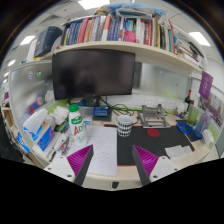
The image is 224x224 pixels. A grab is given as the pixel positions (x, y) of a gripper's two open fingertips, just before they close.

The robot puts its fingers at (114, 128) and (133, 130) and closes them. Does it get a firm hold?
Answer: No

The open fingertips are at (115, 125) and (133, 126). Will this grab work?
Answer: Yes

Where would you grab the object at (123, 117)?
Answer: [[115, 121], [132, 124]]

